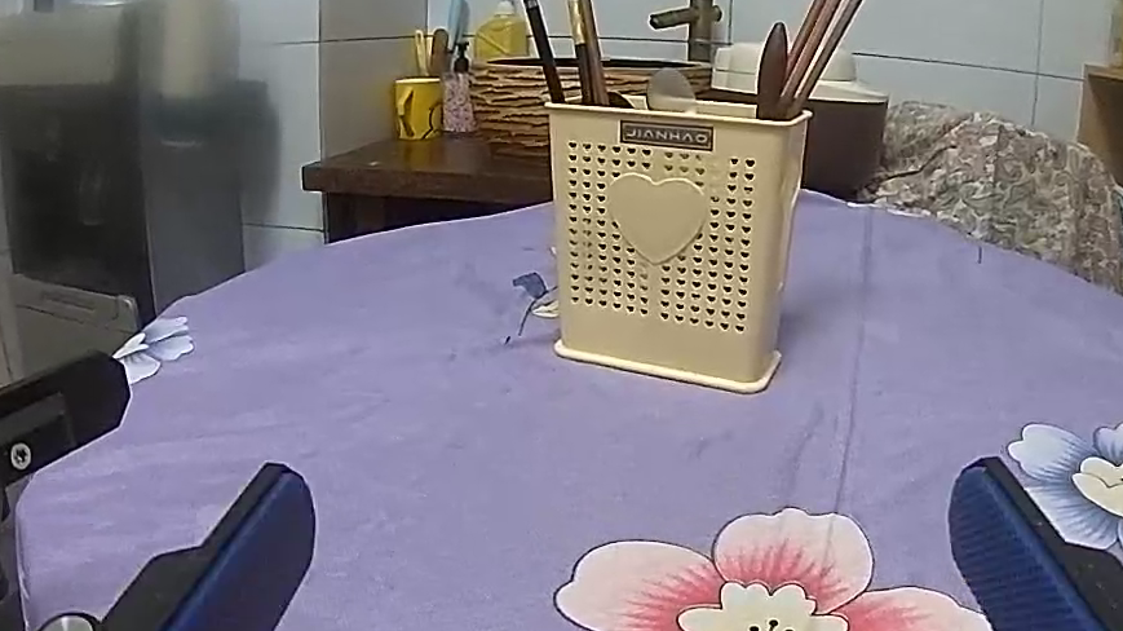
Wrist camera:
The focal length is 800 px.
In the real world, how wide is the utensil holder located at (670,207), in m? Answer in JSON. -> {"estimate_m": 0.135}
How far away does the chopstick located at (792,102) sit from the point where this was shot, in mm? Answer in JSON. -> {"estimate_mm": 440}
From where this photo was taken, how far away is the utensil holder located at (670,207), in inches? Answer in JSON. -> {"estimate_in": 17.0}
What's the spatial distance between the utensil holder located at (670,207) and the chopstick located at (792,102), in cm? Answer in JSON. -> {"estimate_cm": 9.3}
